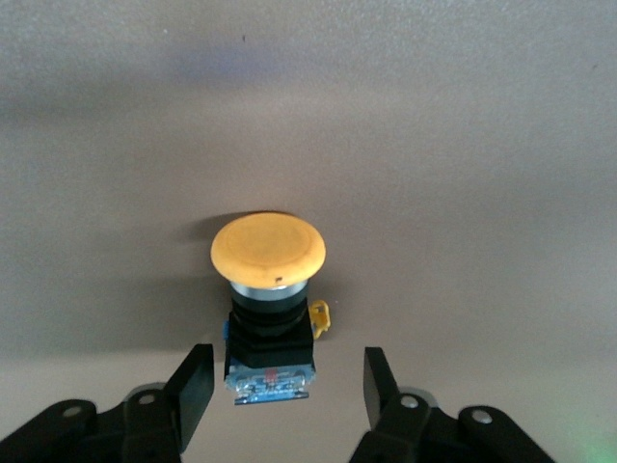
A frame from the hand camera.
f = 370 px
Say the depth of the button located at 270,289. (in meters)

0.119 m

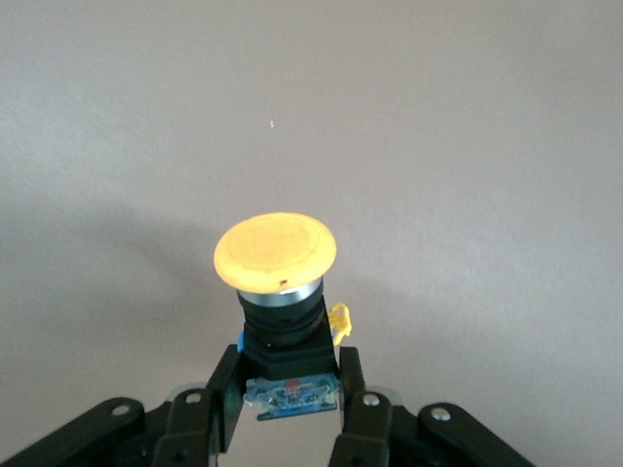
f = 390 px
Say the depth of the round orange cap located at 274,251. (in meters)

0.122 m

